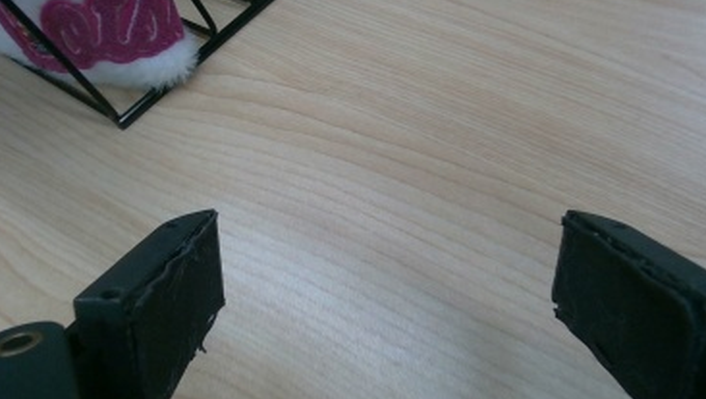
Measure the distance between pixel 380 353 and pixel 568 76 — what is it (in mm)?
145

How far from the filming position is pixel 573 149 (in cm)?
16.4

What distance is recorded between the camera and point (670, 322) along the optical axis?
6.5 cm

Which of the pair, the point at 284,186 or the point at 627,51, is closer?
the point at 284,186

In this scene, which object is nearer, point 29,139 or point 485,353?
point 485,353

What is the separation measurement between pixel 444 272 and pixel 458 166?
1.75 inches

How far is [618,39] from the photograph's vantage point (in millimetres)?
195

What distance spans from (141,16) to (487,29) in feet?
0.503

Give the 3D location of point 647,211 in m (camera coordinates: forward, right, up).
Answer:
(0.149, 0.105, -0.004)

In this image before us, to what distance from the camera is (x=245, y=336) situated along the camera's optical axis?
5.19 inches

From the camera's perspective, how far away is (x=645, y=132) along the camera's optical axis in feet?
0.548

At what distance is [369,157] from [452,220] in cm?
4.1

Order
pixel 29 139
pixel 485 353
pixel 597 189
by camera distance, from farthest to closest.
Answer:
pixel 29 139 > pixel 597 189 > pixel 485 353

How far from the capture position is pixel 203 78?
0.637 ft

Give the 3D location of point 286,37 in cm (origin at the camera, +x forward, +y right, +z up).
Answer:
(20.7, -3.3, 8.0)

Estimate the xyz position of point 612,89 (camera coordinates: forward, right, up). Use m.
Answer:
(0.179, 0.111, 0.047)

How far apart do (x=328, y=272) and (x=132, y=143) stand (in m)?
0.104

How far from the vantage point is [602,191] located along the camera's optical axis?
0.154 m

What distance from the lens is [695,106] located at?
172 millimetres

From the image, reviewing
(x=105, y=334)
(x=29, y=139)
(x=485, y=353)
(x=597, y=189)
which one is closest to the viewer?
(x=105, y=334)

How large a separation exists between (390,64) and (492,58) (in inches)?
1.85

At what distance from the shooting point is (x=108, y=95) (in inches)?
7.49

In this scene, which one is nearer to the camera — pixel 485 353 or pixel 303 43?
pixel 485 353
